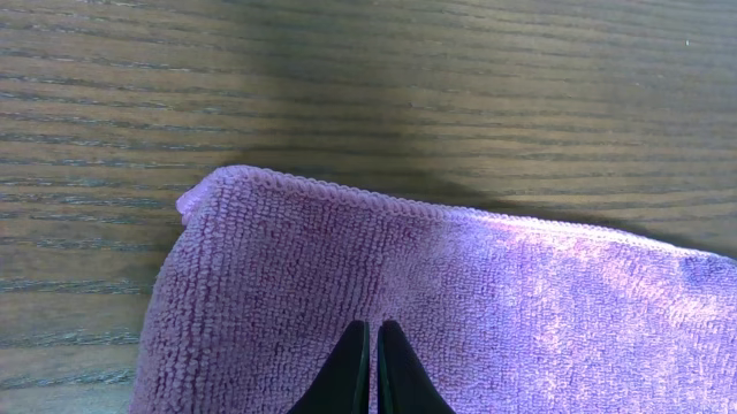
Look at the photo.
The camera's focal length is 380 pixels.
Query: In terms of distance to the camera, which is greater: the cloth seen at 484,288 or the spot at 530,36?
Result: The spot at 530,36, it's more distant.
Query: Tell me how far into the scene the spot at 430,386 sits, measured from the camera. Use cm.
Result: Depth: 6.2 cm.
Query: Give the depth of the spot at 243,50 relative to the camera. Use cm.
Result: Depth: 11.8 cm.
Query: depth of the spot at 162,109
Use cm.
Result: 10.8 cm or so.
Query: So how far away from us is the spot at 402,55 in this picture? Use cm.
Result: The depth is 13.6 cm.
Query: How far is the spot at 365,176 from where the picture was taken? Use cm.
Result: It's 12.5 cm away.
